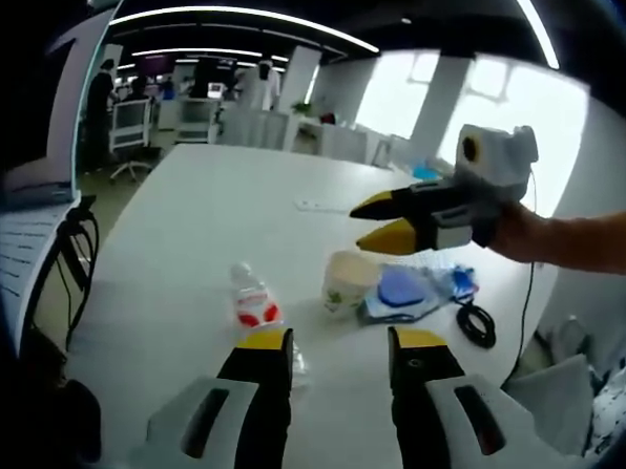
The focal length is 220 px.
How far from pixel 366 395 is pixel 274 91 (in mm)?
2928

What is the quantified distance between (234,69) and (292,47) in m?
2.96

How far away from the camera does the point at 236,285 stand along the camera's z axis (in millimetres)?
270

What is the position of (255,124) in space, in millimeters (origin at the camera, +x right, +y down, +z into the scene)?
(-409, -755, 1373)

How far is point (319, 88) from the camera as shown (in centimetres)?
538.9

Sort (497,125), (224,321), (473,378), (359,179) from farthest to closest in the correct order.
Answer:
(497,125), (359,179), (224,321), (473,378)

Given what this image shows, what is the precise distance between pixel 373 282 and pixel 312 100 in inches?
261.71

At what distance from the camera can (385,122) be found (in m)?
3.40

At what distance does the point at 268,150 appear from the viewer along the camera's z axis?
1007 millimetres

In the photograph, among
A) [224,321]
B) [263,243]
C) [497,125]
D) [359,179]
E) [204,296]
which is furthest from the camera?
[497,125]

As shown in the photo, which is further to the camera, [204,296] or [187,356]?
[204,296]

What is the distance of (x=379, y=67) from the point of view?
3.36m

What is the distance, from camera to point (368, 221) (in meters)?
0.61

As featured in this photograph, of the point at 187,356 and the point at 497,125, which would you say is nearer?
the point at 187,356

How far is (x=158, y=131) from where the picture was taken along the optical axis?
3497mm

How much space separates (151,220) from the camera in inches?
14.85

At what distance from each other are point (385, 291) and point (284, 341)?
311 mm

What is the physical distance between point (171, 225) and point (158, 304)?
19.7 centimetres

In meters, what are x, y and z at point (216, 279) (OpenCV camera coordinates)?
(-0.148, 0.068, 0.315)

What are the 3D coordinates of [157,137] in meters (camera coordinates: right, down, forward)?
(-3.034, -1.815, 3.195)

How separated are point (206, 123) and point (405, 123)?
2875 millimetres

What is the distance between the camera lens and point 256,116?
135.4cm

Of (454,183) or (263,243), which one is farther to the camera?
(263,243)
